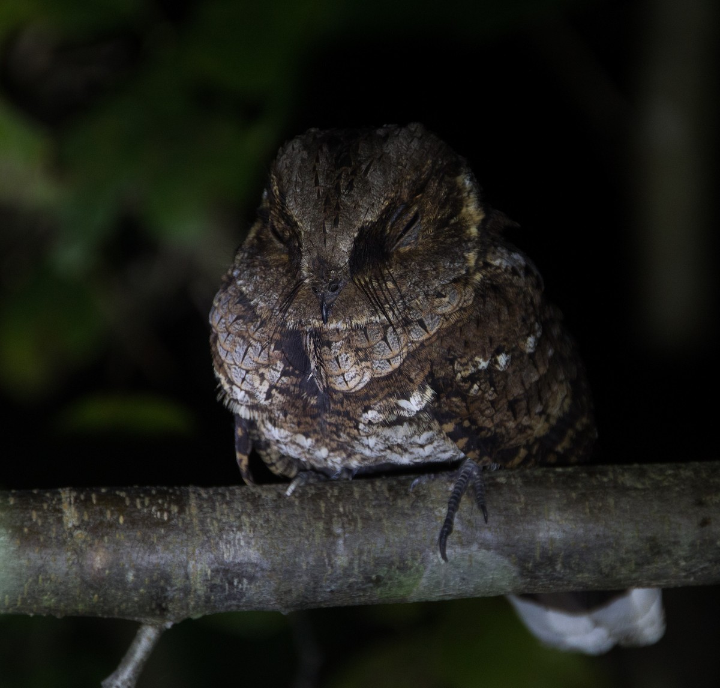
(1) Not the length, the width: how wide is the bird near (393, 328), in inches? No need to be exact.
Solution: Approx. 3 in.
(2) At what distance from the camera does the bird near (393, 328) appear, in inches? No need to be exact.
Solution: Approx. 11 in.
